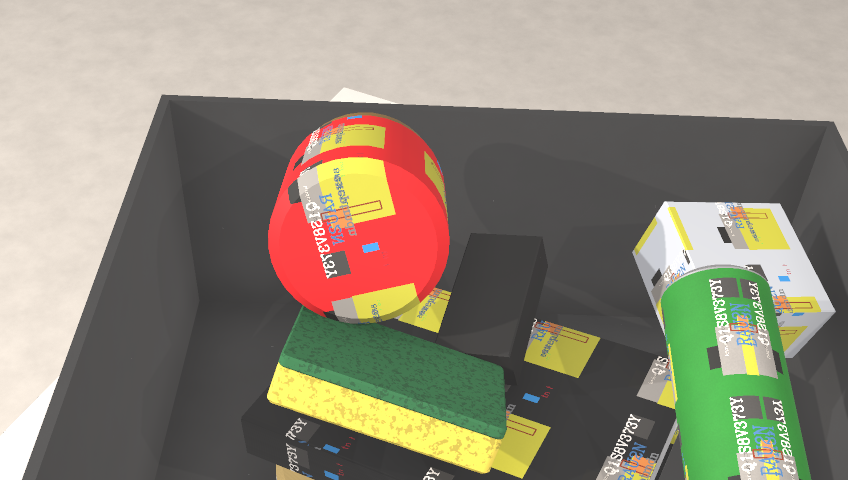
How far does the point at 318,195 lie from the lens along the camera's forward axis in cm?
49.2

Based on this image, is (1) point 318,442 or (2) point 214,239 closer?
(1) point 318,442

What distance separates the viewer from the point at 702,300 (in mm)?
489

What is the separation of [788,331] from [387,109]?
25.9cm

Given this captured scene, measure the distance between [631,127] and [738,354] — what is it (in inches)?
7.62

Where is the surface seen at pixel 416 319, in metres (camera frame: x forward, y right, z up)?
(0.608, -0.004, -0.046)

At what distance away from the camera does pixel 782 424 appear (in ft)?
1.477

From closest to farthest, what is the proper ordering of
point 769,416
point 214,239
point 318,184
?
point 769,416, point 318,184, point 214,239

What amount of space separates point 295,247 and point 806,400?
0.335 meters

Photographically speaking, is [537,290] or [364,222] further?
[537,290]

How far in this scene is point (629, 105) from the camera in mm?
2301

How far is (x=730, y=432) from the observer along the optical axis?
1.469ft

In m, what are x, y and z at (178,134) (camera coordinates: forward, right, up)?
(0.629, -0.148, 0.064)

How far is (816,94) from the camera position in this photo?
7.750 ft

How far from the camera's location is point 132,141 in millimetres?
2137

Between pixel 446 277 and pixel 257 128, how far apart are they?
0.168 m

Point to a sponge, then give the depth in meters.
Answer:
(393,389), 0.476 meters

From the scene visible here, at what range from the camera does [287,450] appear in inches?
21.47
